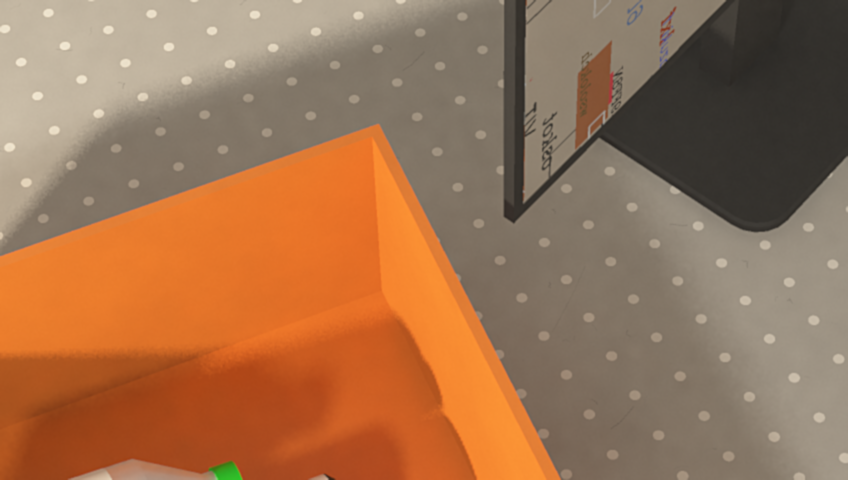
Pixel 162,423 has a depth from the camera of 1.74 m.
The camera sees pixel 93,405 at a depth of 1.75 m.
Pixel 694,387 sits 1.75 m from the camera.
The camera's distance to pixel 833,316 comes out to 1.78 m.
From the viewpoint of this photo, pixel 282,422 is 1.74 m away.
Pixel 411,273 has a depth from the camera of 1.68 m.
